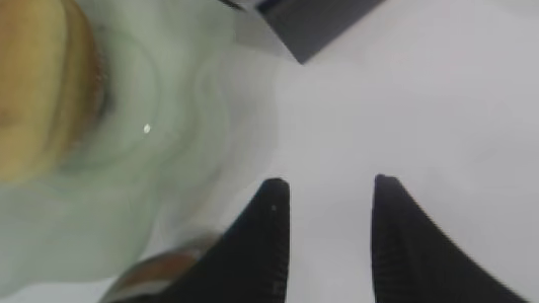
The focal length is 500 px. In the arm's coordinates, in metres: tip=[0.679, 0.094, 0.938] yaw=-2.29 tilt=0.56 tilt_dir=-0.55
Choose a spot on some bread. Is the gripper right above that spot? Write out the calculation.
Bread: pixel (49, 81)
Going straight down, the gripper lands at: (356, 192)
Error right in the image ≈ -0.156 m
Error up in the image ≈ 0.055 m
Image right, in the arm's axes = (cos(yaw), sin(yaw)) = (cos(-2.29), sin(-2.29)) = (-0.659, -0.752)
Image up, in the arm's axes = (-sin(yaw), cos(yaw)) = (0.752, -0.659)
Move = error right × image right + error up × image up = -0.156 × (-0.659, -0.752) + 0.055 × (0.752, -0.659) = (0.144, 0.081) m
Target = tip + move = (0.679, 0.094) + (0.144, 0.081) = (0.823, 0.175) m
Length of the move = √(0.144² + 0.081²) = 0.165 m
Lined up (within 0.02 m)? 0.165 ≥ 0.02, so no
